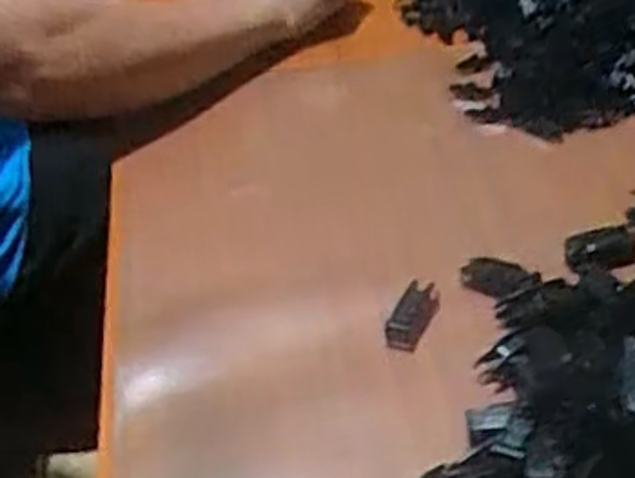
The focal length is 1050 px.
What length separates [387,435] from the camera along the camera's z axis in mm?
527

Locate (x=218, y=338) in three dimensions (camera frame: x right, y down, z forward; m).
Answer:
(-0.057, 0.058, 0.618)

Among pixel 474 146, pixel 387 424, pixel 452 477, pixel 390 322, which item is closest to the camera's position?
pixel 452 477

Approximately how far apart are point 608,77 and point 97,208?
1.673 feet

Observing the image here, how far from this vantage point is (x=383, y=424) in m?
0.54

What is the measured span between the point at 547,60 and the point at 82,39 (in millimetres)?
370

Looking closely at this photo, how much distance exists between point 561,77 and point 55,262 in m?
0.53

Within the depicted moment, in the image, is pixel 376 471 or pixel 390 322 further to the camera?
pixel 390 322

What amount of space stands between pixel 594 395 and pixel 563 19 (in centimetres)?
51.7

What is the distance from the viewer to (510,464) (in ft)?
1.57

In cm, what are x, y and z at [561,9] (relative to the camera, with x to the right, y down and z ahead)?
(21.6, -20.2, 93.0)

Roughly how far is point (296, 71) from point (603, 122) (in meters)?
0.28

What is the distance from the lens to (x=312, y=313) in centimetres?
62.7

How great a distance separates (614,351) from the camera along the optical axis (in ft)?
1.70

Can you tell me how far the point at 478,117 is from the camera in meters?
0.83

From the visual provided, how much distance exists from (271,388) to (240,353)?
0.04 metres

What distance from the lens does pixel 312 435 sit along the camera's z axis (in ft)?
1.75

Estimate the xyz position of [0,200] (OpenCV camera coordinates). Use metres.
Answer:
(-0.288, -0.034, 0.997)

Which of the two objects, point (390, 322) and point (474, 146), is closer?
point (390, 322)

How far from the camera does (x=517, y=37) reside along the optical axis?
0.93m

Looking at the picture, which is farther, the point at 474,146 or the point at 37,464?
the point at 37,464

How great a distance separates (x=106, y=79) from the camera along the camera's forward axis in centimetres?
77.5

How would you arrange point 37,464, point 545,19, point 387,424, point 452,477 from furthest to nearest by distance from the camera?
point 37,464, point 545,19, point 387,424, point 452,477
